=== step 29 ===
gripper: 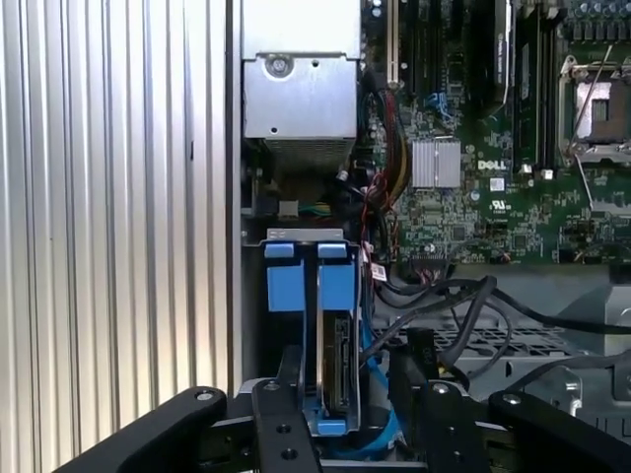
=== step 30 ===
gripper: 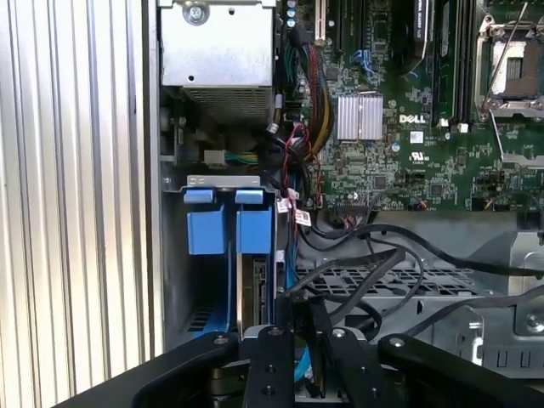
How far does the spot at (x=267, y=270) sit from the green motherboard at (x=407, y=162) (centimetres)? About 20.8 cm, straight-line.
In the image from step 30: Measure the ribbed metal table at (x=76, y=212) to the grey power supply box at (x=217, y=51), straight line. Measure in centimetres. approx 25.3 cm
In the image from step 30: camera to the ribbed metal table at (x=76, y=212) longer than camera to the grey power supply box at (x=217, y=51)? Yep
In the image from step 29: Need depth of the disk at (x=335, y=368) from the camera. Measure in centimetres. Its depth is about 23.5 cm.
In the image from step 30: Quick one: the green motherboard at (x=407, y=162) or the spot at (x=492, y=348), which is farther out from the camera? The green motherboard at (x=407, y=162).
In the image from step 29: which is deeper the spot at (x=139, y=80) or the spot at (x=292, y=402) Looks like the spot at (x=139, y=80).
